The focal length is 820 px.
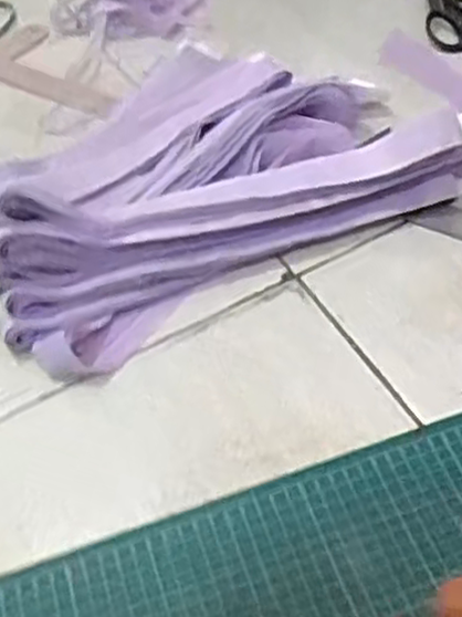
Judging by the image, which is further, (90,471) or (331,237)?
(331,237)

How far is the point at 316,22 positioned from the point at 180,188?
0.238 meters

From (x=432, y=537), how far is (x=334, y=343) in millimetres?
164

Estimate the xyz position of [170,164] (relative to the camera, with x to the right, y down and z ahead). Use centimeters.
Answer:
(-4.7, -11.4, 67.8)

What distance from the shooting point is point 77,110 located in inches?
29.65

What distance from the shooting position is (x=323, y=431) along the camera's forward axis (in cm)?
53.7

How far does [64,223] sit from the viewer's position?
0.614 metres

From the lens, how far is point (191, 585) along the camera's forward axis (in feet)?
1.539

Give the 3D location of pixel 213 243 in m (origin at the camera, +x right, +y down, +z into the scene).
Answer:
(-0.012, -0.047, 0.622)

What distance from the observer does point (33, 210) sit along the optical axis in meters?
0.610

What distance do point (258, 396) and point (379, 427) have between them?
87 mm

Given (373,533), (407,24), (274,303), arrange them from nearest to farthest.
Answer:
(373,533) → (274,303) → (407,24)

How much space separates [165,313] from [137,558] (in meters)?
0.190

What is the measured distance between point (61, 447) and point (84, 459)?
18 mm

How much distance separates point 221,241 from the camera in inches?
24.52

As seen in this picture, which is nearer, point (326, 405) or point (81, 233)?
point (326, 405)

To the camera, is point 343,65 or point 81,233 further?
point 343,65

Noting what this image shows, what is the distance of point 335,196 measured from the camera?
628 millimetres

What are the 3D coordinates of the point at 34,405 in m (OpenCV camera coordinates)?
(-0.133, 0.067, 0.563)

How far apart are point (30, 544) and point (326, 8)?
0.550 meters

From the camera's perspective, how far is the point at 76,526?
0.508m

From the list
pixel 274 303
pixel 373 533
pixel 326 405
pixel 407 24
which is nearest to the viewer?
pixel 373 533

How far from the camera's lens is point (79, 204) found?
64.5 cm
